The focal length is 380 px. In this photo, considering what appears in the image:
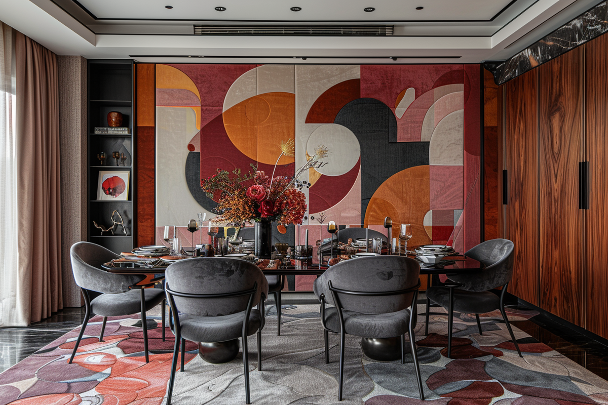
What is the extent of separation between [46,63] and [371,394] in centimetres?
433

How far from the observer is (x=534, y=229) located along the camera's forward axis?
12.9 ft

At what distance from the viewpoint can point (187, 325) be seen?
7.27 ft

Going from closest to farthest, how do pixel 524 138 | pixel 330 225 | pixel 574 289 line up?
pixel 330 225
pixel 574 289
pixel 524 138

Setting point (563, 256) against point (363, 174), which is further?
point (363, 174)

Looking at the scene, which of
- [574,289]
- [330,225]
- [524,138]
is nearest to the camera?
[330,225]

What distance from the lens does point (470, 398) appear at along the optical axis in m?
2.20

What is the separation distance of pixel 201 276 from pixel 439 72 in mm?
3907

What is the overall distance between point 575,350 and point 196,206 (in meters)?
3.91

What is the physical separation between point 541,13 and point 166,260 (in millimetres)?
3668

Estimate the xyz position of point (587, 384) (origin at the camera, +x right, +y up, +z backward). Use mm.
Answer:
(1745, -1121, -2359)

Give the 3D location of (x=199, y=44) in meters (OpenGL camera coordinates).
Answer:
(-1.12, 1.69, -4.11)

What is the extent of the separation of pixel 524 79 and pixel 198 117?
366 cm

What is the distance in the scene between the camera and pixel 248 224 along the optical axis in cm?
451

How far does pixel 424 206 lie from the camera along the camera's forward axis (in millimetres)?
4652

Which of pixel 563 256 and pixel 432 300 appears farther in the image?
pixel 563 256

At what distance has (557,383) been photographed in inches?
93.4

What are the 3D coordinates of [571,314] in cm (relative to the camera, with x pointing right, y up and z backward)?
(236, -99, -338)

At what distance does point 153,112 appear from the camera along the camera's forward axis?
4.57 m

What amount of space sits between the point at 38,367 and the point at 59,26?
9.48ft

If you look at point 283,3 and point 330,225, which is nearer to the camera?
point 330,225

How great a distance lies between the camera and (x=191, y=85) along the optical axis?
458 cm

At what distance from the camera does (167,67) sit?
457cm
